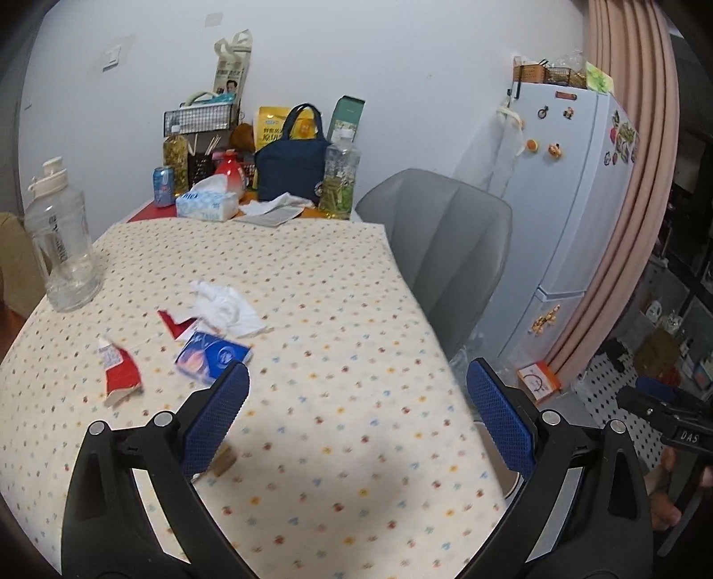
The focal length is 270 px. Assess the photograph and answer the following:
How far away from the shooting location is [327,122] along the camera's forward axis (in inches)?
35.73

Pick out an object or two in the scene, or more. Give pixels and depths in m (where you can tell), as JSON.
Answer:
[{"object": "clear water jug", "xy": [60, 245]}, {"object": "crumpled white tissue", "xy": [224, 307], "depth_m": 0.314}, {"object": "dotted tablecloth", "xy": [348, 312], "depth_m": 0.381}, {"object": "blue bag", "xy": [292, 167], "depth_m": 0.666}, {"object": "tissue box", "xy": [208, 205], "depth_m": 0.533}, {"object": "red scrap", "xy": [171, 323], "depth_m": 0.277}]

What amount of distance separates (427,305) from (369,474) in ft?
2.01

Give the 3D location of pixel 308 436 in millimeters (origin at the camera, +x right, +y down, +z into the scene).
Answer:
(-43, 137, 220)

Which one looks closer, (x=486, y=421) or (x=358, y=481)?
(x=486, y=421)

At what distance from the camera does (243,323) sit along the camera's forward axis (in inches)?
11.93

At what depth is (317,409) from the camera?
247mm

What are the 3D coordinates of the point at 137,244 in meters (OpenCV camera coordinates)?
(-0.457, -0.086, 0.433)

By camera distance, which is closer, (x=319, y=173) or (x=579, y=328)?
(x=319, y=173)

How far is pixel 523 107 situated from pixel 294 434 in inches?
54.17

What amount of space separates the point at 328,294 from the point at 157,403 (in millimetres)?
281

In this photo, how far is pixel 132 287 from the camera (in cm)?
32.7

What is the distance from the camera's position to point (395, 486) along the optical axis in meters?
0.19

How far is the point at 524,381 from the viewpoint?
112.3cm

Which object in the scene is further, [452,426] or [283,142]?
[283,142]

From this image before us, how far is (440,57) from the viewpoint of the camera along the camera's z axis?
808 mm

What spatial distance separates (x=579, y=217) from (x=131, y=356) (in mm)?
1220

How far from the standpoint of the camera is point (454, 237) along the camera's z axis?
70.4 cm
